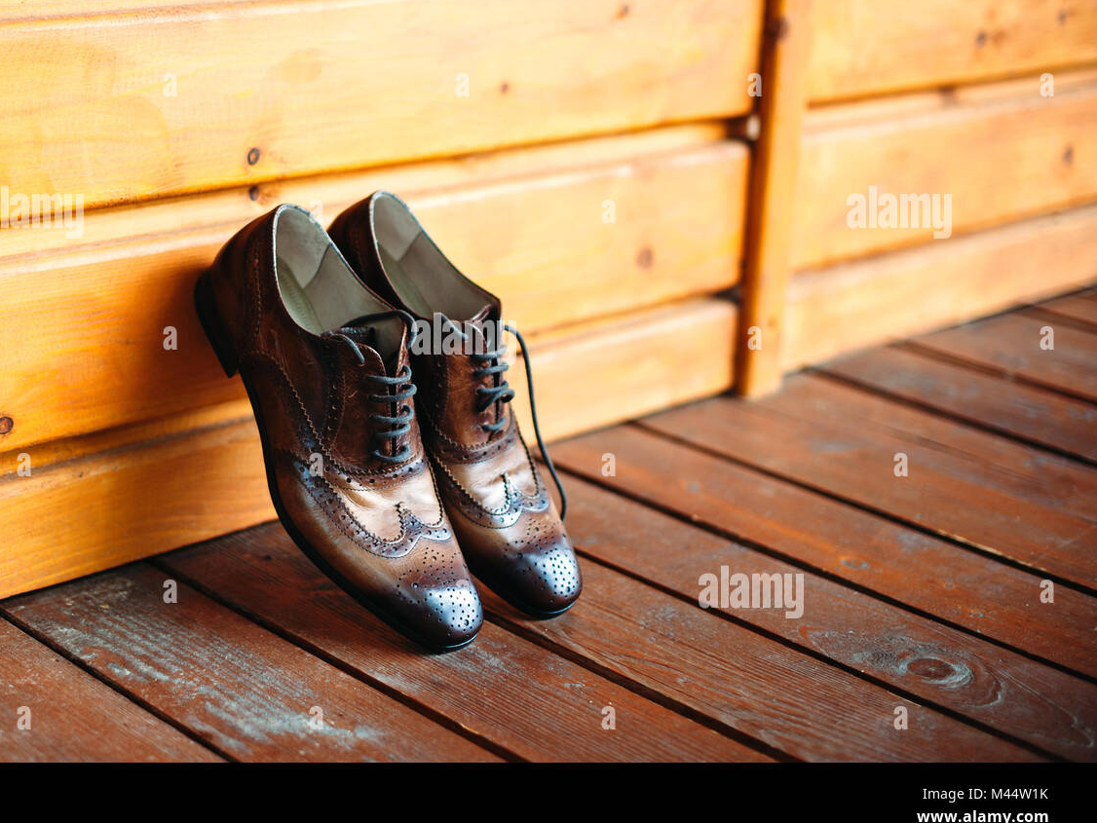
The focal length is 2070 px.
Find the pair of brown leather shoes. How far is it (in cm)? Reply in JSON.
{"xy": [370, 420], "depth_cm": 121.9}
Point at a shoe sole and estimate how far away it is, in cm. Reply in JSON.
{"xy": [289, 528], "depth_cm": 123.3}
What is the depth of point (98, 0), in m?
1.206
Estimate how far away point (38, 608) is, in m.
1.255
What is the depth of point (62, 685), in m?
1.171
